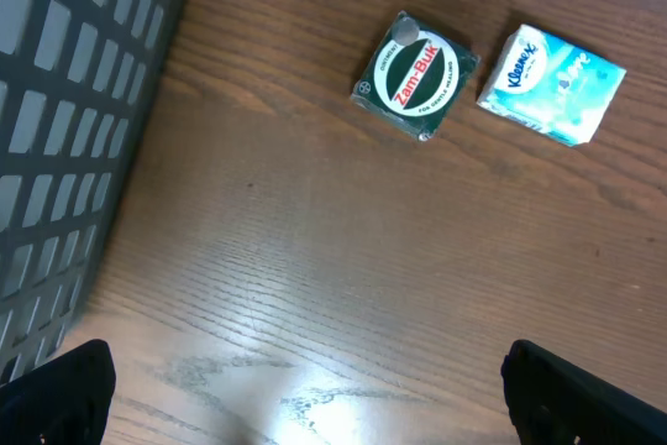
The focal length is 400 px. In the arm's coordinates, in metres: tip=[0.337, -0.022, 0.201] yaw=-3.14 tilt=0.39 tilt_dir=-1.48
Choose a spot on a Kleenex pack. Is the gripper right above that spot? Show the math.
Kleenex pack: at (552, 85)
Going straight down, the gripper lands at: (313, 250)
Gap right in the image ~ 0.154 m
Gap up in the image ~ 0.115 m
Image right, in the arm's axes = (cos(yaw), sin(yaw)) = (cos(-3.14), sin(-3.14)) = (-1.000, -0.002)
Image up, in the arm's axes = (-sin(yaw), cos(yaw)) = (0.002, -1.000)
Move = gap right * image right + gap up * image up = 0.154 * (-1.000, -0.002) + 0.115 * (0.002, -1.000) = (-0.154, -0.115) m
Goal = tip + move = (0.337, -0.022) + (-0.154, -0.115) = (0.183, -0.137) m
Length of the move = sqrt((-0.154)**2 + (-0.115)**2) = 0.192 m
Lined up (within 0.02 m)? 0.192 >= 0.02, so no
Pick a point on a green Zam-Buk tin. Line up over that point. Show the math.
Green Zam-Buk tin: at (420, 68)
Going straight down, the gripper lands at: (313, 250)
Gap right in the image ~ 0.069 m
Gap up in the image ~ 0.126 m
Image right, in the arm's axes = (cos(yaw), sin(yaw)) = (cos(-3.14), sin(-3.14)) = (-1.000, -0.002)
Image up, in the arm's axes = (-sin(yaw), cos(yaw)) = (0.002, -1.000)
Move = gap right * image right + gap up * image up = 0.069 * (-1.000, -0.002) + 0.126 * (0.002, -1.000) = (-0.069, -0.126) m
Goal = tip + move = (0.337, -0.022) + (-0.069, -0.126) = (0.268, -0.148) m
Length of the move = sqrt((-0.069)**2 + (-0.126)**2) = 0.144 m
Lined up before the move (within 0.02 m)? 0.144 >= 0.02, so no
